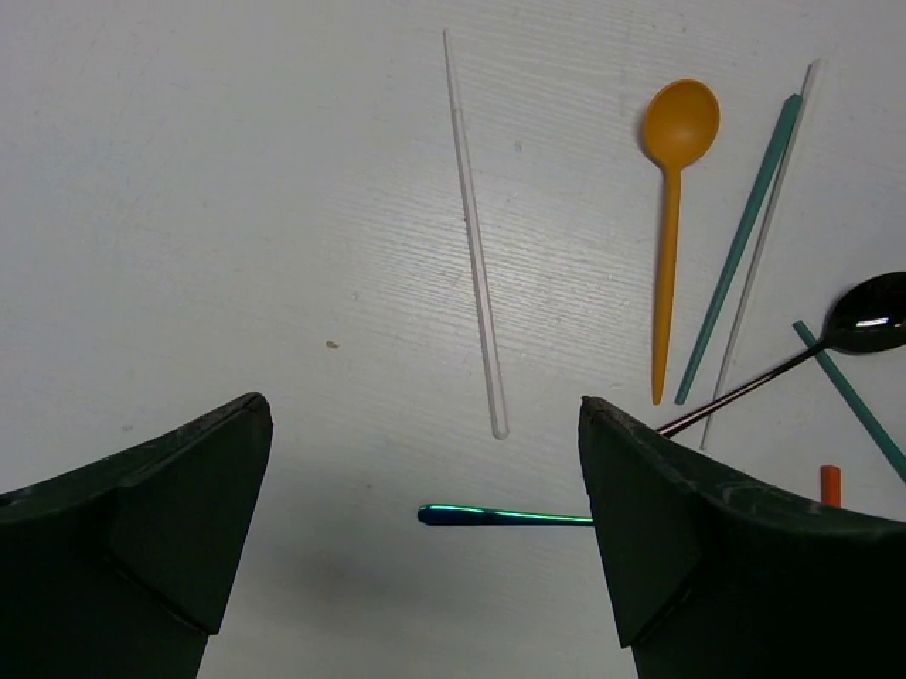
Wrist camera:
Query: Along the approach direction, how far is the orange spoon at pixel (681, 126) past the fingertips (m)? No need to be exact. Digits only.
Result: 0.21
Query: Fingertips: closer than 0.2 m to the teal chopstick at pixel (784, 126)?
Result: No
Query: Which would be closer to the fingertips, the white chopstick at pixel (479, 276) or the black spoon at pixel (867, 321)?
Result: white chopstick
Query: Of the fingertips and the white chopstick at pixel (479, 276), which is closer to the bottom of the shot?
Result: The fingertips
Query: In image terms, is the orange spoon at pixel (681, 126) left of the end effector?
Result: No
